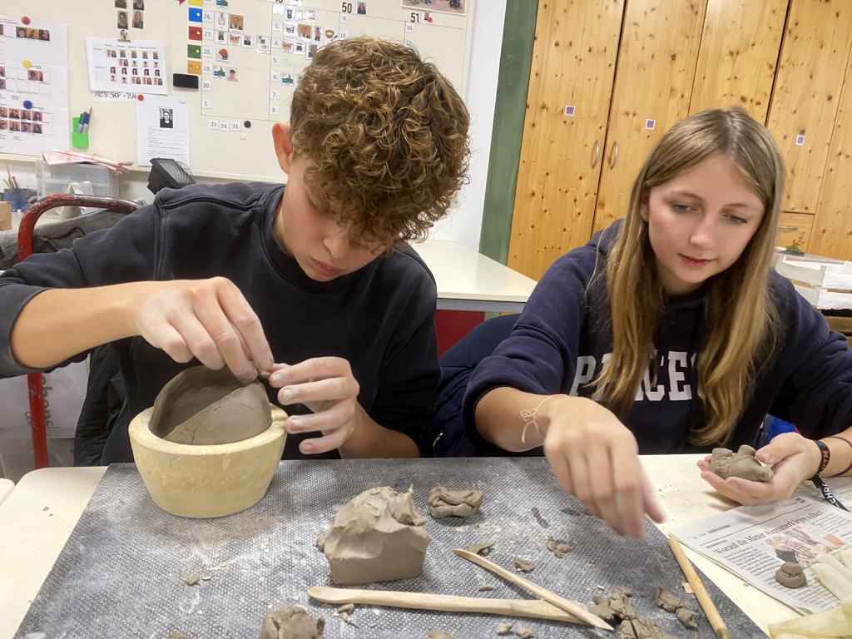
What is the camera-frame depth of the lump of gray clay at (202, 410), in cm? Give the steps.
Edge pixels: (151, 408), (271, 408)
Real span across the view ≈ 18.2 cm
Span in the image = 271 - 151 = 120 px
Focal length ≈ 560 px
Distance from the camera = focal length · real span / span in the image = 560 · 18.2 / 120 = 84.9 cm
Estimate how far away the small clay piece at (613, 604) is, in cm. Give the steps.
Edge pixels: (589, 608), (634, 608)
Real span across the view ≈ 5.8 cm
Span in the image = 634 - 589 = 45 px
Distance from the camera = focal length · real span / span in the image = 560 · 5.8 / 45 = 72.2 cm
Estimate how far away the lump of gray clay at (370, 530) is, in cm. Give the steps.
Edge pixels: (324, 539), (430, 539)
Real span across the view ≈ 13.8 cm
Span in the image = 430 - 324 = 106 px
Distance from the camera = focal length · real span / span in the image = 560 · 13.8 / 106 = 72.9 cm
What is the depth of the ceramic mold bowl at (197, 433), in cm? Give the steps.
Edge pixels: (129, 438), (286, 438)
Real span across the view ≈ 22.8 cm
Span in the image = 286 - 129 = 157 px
Distance from the camera = focal length · real span / span in the image = 560 · 22.8 / 157 = 81.3 cm
